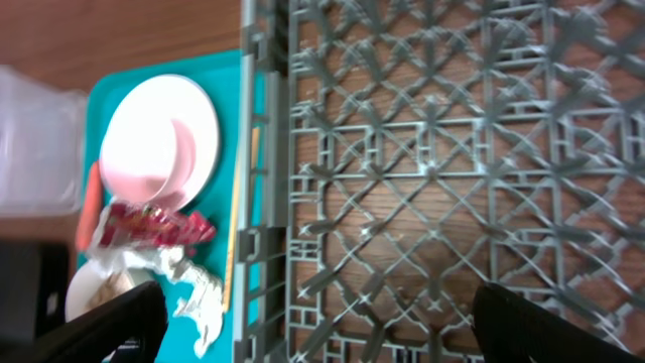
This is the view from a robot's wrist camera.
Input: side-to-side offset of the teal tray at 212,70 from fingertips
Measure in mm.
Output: 146 mm to the left
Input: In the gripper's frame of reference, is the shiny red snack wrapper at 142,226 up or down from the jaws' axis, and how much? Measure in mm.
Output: 144 mm down
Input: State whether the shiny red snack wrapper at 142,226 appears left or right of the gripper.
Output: left
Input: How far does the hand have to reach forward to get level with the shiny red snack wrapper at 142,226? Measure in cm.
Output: roughly 26.2 cm
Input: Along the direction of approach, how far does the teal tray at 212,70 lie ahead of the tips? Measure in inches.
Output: roughly 15.0 in
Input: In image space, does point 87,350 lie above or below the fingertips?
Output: below
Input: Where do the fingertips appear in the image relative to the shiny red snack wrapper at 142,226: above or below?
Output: below
